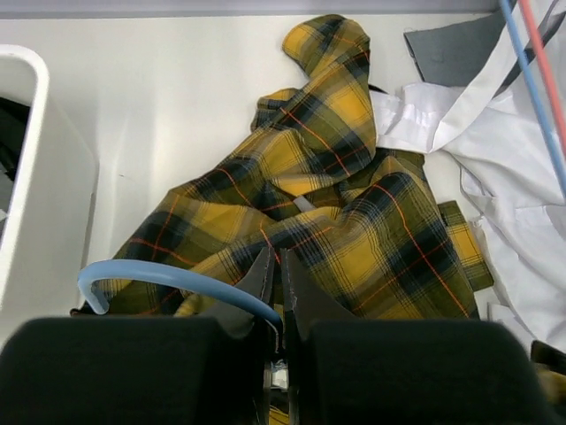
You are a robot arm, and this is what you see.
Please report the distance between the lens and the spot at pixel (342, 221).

0.353 m.

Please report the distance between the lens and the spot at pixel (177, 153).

0.476 m.

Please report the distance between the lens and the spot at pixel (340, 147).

0.445 m.

